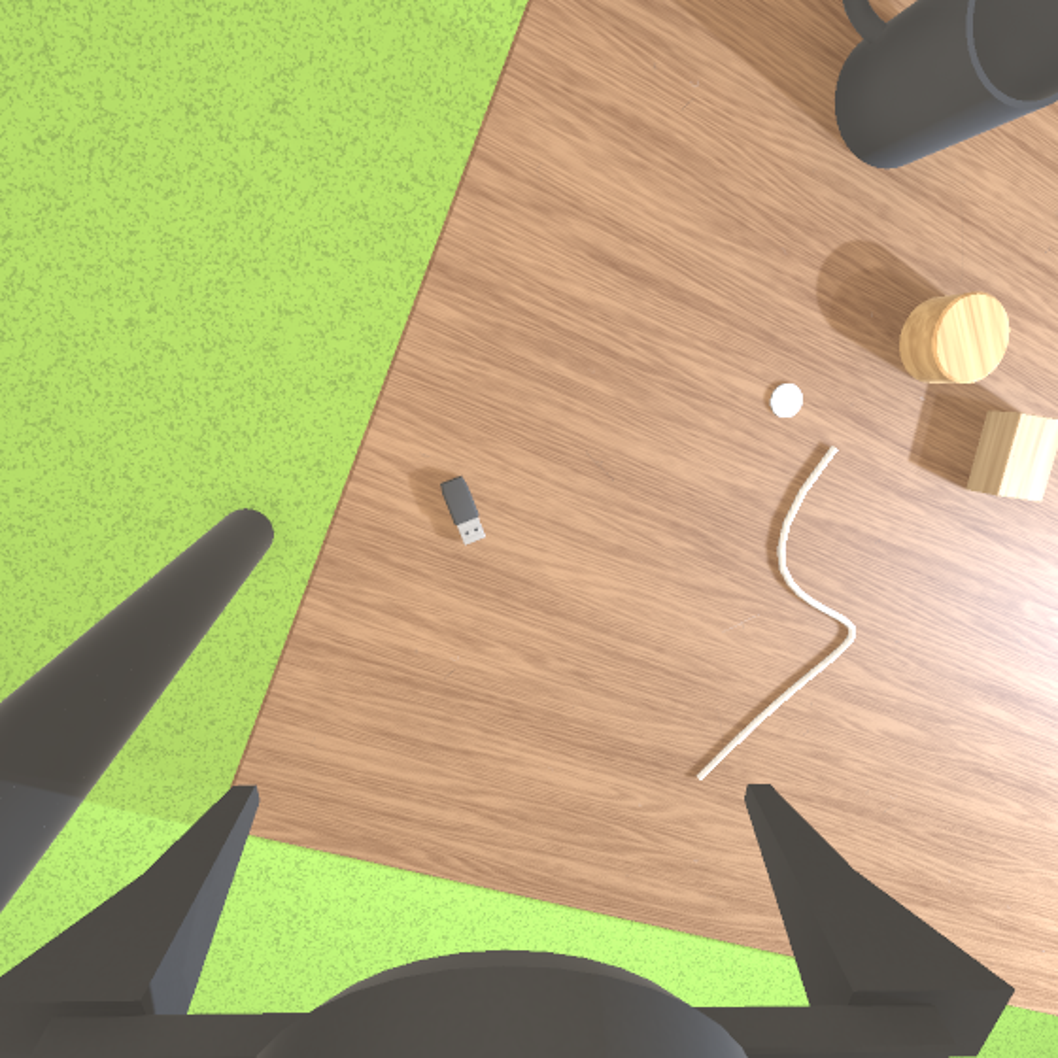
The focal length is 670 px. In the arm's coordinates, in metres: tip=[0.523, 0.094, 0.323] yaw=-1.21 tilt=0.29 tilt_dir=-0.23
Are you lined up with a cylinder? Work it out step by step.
Cylinder: pixel (955, 339)
Going straight down, the gripper lands at: (437, 535)
Offset right in the image: about 0.278 m
Offset up in the image: about 0.108 m
Image right, in the arm's axes = (cos(yaw), sin(yaw)) = (cos(-1.21), sin(-1.21)) = (0.353, -0.936)
Image up, in the arm's axes = (-sin(yaw), cos(yaw)) = (0.936, 0.353)
Move = offset right * image right + offset up * image up = 0.278 * (0.353, -0.936) + 0.108 * (0.936, 0.353) = (0.199, -0.222) m
Target = tip + move = (0.523, 0.094) + (0.199, -0.222) = (0.722, -0.128) m
Length of the move = sqrt(0.199^2 + (-0.222)^2) = 0.298 m
Lined up (within 0.02 m)? 0.298 >= 0.02, so no
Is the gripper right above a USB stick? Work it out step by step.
USB stick: pixel (461, 509)
Going straight down, the gripper lands at: (437, 535)
Offset right in the image: about 0.012 m
Offset up in the image: about 0.016 m
Image right, in the arm's axes = (cos(yaw), sin(yaw)) = (cos(-1.21), sin(-1.21)) = (0.353, -0.936)
Image up, in the arm's axes = (-sin(yaw), cos(yaw)) = (0.936, 0.353)
Move = offset right * image right + offset up * image up = 0.012 * (0.353, -0.936) + 0.016 * (0.936, 0.353) = (0.019, -0.006) m
Target = tip + move = (0.523, 0.094) + (0.019, -0.006) = (0.542, 0.088) m
Length of the move = sqrt(0.019^2 + (-0.006)^2) = 0.01992 m
Lined up (within 0.02 m)? 0.01992 < 0.02, so yes
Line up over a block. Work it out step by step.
Block: pixel (1015, 456)
Going straight down, the gripper lands at: (437, 535)
Offset right in the image: about 0.335 m
Offset up in the image: about 0.044 m
Image right, in the arm's axes = (cos(yaw), sin(yaw)) = (cos(-1.21), sin(-1.21)) = (0.353, -0.936)
Image up, in the arm's axes = (-sin(yaw), cos(yaw)) = (0.936, 0.353)
Move = offset right * image right + offset up * image up = 0.335 * (0.353, -0.936) + 0.044 * (0.936, 0.353) = (0.159, -0.298) m
Target = tip + move = (0.523, 0.094) + (0.159, -0.298) = (0.682, -0.204) m
Length of the move = sqrt(0.159^2 + (-0.298)^2) = 0.338 m
Lined up to begin with (within 0.02 m)? 0.338 >= 0.02, so no
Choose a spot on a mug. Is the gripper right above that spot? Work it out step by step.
Mug: pixel (939, 76)
Going straight down, the gripper lands at: (437, 535)
Offset right in the image: about 0.214 m
Offset up in the image: about 0.213 m
Image right, in the arm's axes = (cos(yaw), sin(yaw)) = (cos(-1.21), sin(-1.21)) = (0.353, -0.936)
Image up, in the arm's axes = (-sin(yaw), cos(yaw)) = (0.936, 0.353)
Move = offset right * image right + offset up * image up = 0.214 * (0.353, -0.936) + 0.213 * (0.936, 0.353) = (0.275, -0.125) m
Target = tip + move = (0.523, 0.094) + (0.275, -0.125) = (0.798, -0.031) m
Length of the move = sqrt(0.275^2 + (-0.125)^2) = 0.302 m
Lined up (within 0.02 m)? 0.302 >= 0.02, so no
